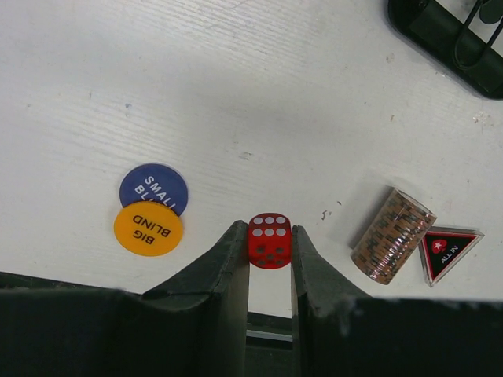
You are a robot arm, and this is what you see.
Prompt: What would you say the width of the red die at pixel (269, 232) is?
Response: About 1.5 cm across.

Prompt: Work out how far the red die at pixel (269, 232) is from the camera's viewpoint.
Response: It's about 12.7 cm away.

Prompt: What is the distance between the triangle at pixel (448, 243) and the red die at pixel (269, 232), measured point to point?
Response: ~24.4 cm

Prompt: How long is the red die at pixel (269, 232) in reality?
Response: around 2.2 cm

Prompt: Please report the distance between the lens and the triangle at pixel (448, 243).
Response: 31.1 cm, roughly.

